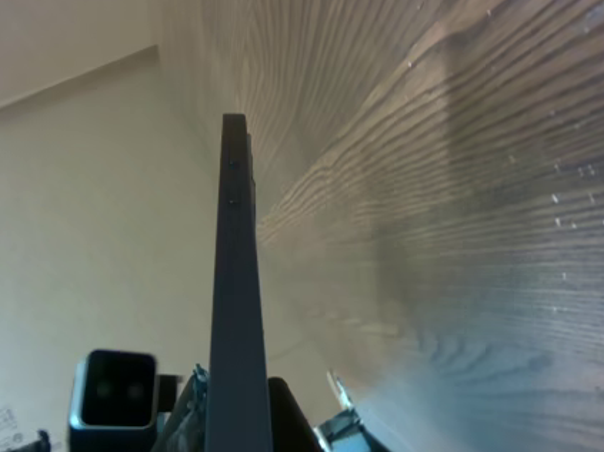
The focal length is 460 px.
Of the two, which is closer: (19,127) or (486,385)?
(486,385)

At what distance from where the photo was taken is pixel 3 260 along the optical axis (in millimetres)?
786

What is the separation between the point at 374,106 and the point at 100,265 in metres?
0.702

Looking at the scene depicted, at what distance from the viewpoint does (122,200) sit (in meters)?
0.847

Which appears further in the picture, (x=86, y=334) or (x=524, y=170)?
(x=86, y=334)

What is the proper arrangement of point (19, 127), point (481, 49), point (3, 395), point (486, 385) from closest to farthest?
1. point (481, 49)
2. point (486, 385)
3. point (3, 395)
4. point (19, 127)

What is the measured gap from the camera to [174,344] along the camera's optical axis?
0.835 m

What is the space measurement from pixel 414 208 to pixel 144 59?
28.35 inches

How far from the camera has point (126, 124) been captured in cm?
86.6

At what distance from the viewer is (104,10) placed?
0.652 metres

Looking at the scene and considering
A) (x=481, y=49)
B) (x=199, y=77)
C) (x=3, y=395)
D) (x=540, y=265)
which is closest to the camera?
(x=481, y=49)

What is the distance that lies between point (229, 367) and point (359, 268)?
1.200 feet

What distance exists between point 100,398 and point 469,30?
0.248 m

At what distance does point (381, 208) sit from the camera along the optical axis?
332 mm

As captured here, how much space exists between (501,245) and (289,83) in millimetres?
212

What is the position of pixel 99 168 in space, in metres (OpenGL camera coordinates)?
(-0.386, 0.109, -0.844)

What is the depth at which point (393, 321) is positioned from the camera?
0.420 meters

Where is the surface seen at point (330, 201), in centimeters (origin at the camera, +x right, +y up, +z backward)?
(2.4, 2.1, -41.6)

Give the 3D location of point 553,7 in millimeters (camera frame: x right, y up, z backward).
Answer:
(78, 69, -154)

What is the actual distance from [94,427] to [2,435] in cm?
71.8

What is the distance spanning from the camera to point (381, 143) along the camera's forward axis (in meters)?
0.289

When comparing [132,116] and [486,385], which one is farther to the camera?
[132,116]

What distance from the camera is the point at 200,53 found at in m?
0.564
